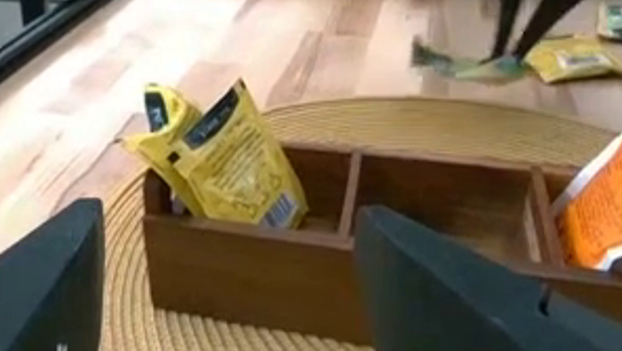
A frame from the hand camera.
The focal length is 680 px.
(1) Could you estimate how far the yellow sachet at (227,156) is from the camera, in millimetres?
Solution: Depth: 287 millimetres.
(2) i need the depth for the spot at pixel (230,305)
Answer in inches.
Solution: Close to 11.3 inches.
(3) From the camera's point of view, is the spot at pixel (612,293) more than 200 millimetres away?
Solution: yes
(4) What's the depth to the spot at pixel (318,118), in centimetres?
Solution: Depth: 45.4 centimetres.
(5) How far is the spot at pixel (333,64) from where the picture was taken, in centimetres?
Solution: 52.1 centimetres.
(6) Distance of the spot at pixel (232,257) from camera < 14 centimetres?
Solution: no
